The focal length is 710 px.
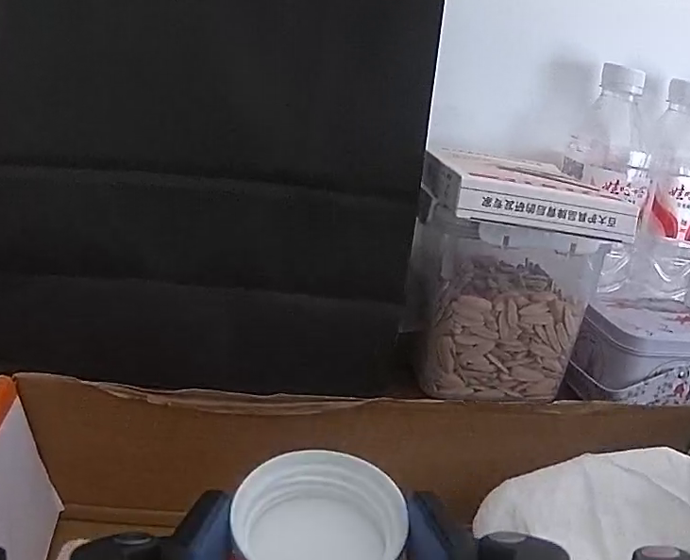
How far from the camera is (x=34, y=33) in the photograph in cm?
34.6

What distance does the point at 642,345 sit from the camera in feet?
1.39

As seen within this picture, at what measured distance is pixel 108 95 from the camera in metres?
0.36

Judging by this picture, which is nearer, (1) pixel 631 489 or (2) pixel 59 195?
(1) pixel 631 489

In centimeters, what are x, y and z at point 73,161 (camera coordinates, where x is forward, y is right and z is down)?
(37.2, -15.1, -6.8)

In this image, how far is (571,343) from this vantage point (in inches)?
17.20

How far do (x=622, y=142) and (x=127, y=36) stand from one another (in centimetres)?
34.8

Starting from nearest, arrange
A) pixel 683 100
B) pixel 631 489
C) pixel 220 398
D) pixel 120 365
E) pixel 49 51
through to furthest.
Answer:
1. pixel 631 489
2. pixel 220 398
3. pixel 49 51
4. pixel 120 365
5. pixel 683 100

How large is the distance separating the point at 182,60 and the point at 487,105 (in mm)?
237

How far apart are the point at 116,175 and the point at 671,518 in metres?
0.32

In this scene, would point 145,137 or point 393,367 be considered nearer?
point 145,137

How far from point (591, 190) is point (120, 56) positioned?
0.863 ft

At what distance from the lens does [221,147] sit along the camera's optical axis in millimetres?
378

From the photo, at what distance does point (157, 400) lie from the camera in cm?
26.8

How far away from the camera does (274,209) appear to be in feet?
1.28

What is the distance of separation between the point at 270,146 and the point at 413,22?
0.339ft

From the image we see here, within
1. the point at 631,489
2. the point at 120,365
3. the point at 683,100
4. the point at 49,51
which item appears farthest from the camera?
the point at 683,100

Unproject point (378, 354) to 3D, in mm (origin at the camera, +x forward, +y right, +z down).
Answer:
(420, 20, 44)

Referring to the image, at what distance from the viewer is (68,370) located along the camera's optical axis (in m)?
0.41

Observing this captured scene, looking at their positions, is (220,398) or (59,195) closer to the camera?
(220,398)

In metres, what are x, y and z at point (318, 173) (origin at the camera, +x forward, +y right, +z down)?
(0.385, -0.014, -0.058)

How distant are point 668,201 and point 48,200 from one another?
425mm

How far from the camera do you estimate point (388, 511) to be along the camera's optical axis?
0.14 m
